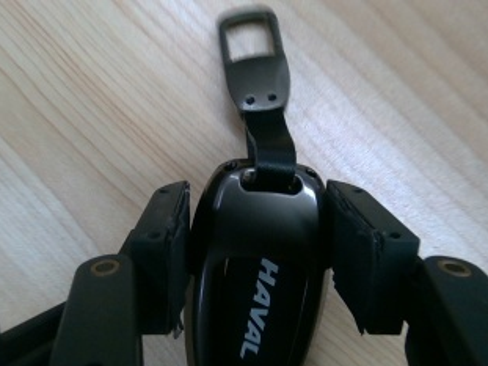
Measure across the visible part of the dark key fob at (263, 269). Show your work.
Physical size ≈ 3.4 cm
Endpoints: (192, 266), (324, 273)
Apparent size = √((324 − 192)² + (273 − 266)²) = 132 px
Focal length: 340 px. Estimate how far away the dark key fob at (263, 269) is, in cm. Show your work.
Distance = focal length × physical size / apparent size = 340 × 3.4 / 132 = 8.8 cm
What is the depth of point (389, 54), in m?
0.12
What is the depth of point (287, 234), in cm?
8.6
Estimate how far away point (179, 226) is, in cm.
8.2
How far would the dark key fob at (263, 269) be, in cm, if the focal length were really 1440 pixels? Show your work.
Distance = focal length × physical size / apparent size = 1440 × 3.4 / 132 = 37.1 cm
